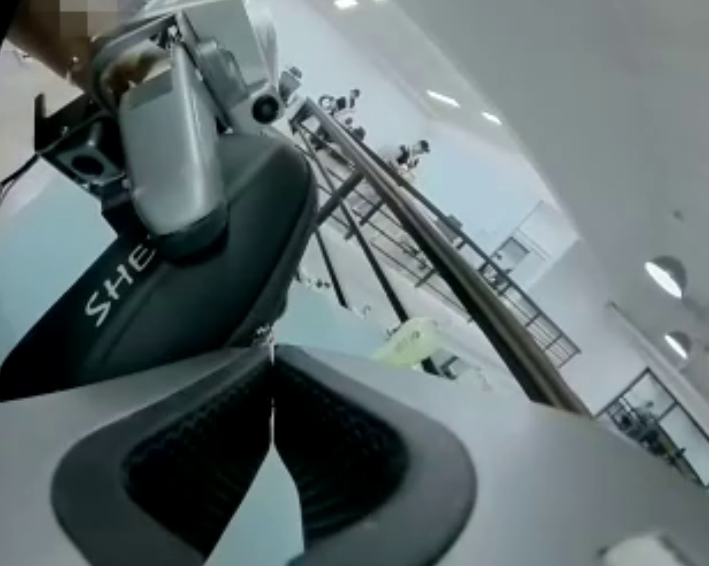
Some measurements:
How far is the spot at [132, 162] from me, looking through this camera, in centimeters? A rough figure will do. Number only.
9
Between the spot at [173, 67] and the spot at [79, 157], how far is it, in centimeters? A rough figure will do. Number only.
9
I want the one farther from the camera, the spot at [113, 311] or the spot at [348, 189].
spot at [348, 189]
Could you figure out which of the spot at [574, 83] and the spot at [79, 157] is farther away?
spot at [574, 83]
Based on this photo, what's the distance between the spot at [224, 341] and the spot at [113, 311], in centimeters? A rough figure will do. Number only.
4
